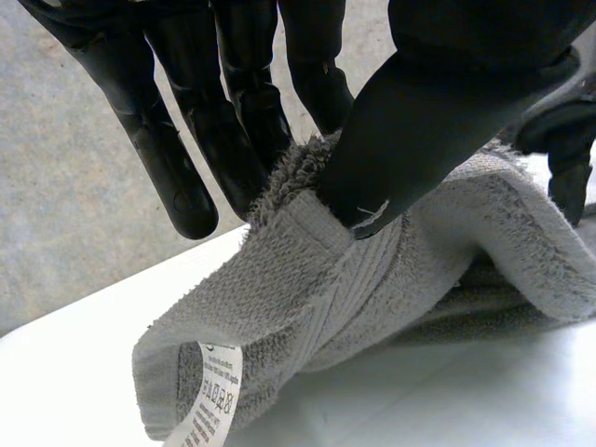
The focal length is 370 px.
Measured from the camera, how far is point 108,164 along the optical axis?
646 millimetres

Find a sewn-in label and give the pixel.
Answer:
[212,410]

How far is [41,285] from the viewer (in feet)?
2.126

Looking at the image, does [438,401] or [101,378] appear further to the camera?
[101,378]

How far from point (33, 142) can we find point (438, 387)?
681mm

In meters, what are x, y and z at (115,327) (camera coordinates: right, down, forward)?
(-0.276, 0.152, 0.548)

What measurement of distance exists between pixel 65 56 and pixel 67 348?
0.461m

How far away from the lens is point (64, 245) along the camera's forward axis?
0.648m

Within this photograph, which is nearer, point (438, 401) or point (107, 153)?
point (438, 401)

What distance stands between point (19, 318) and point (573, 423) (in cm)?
79.2

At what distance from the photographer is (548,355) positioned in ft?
0.945

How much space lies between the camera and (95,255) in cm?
67.3

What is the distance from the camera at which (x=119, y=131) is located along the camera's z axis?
0.642m

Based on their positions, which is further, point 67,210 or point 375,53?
point 375,53

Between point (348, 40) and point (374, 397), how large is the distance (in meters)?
0.718

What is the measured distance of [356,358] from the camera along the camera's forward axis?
335mm

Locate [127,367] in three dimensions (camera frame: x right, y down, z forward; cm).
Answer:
(-21.4, 17.5, 45.2)

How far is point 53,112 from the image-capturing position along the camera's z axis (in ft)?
1.955
